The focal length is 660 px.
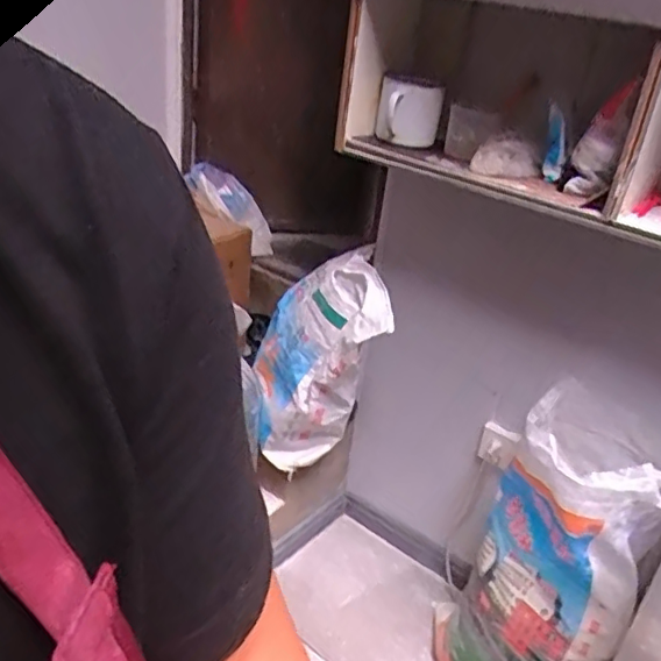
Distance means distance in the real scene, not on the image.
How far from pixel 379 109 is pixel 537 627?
1.044 metres

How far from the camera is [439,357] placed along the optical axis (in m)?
1.724

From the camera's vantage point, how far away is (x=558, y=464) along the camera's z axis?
1105 millimetres

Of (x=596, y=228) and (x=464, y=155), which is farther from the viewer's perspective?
(x=464, y=155)

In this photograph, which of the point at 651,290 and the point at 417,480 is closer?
the point at 651,290

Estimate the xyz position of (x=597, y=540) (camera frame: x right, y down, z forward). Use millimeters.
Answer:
(455, 358, 1118)

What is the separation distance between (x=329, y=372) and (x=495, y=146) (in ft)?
1.818

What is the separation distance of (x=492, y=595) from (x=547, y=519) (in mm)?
265

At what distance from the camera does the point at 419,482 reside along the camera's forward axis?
5.875ft

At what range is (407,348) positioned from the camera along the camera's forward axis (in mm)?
1814

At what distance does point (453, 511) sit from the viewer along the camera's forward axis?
1.723 m

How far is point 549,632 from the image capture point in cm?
122.8

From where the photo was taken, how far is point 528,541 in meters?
1.254

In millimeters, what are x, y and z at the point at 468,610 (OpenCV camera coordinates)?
(298, 604, 1417)

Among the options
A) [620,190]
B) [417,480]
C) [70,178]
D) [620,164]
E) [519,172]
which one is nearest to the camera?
[70,178]

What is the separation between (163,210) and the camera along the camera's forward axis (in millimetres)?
209

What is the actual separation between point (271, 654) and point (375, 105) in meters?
1.166

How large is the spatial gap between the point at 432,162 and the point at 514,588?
0.842 metres

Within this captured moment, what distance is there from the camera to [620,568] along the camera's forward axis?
3.800ft

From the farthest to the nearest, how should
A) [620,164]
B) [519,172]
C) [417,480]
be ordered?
[417,480]
[519,172]
[620,164]

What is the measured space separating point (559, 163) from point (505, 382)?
558mm

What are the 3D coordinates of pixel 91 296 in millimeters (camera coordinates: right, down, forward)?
(-68, -10, 188)

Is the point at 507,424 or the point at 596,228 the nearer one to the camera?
the point at 596,228
